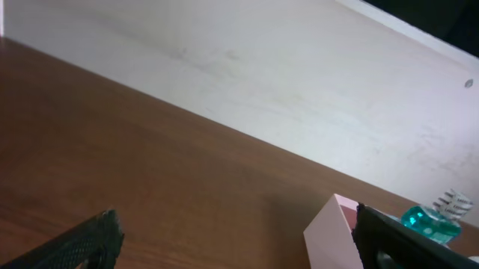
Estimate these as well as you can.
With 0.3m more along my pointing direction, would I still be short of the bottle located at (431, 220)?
No
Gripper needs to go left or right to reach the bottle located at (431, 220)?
Right
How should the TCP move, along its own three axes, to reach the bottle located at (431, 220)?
Right 0.265m; down 0.181m; forward 0.177m
